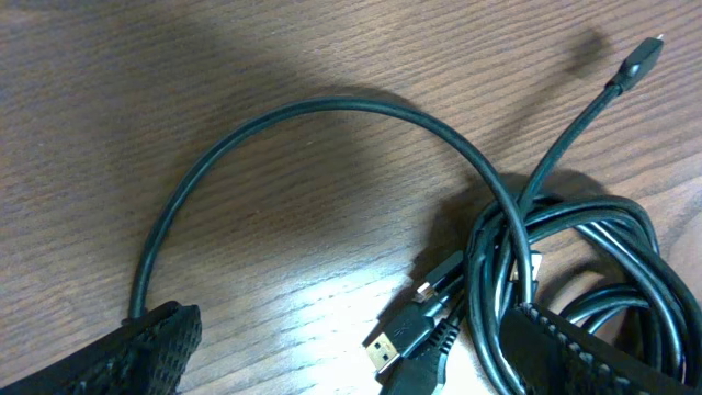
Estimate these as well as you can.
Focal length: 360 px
Prompt: Estimate the real-world distance between the spot at (21, 226) and the spot at (335, 175). A rough figure will do. Reply in plain English.
Response: I'd say 123 millimeters.

Prompt: From the camera, how far is the spot at (335, 175)? A rough figure will do. Reply in plain English.
Response: 156 millimeters or so.

Prompt: Which one is deeper in the image, the spot at (665, 103) or the spot at (456, 286)? Reply in plain English.
Response: Probably the spot at (665, 103).

Prompt: Estimate depth: the spot at (21, 226). A rough figure will do. Reply in plain English.
Response: Close to 135 millimeters.

Prompt: From where this photo was taken, how far away is the spot at (404, 156)? A rough figure will do. Reply in plain English.
Response: That's 161 millimeters.

Prompt: Given the spot at (437, 290) and the spot at (574, 90), return the one closer to the camera. Reply in plain English.
Response: the spot at (437, 290)

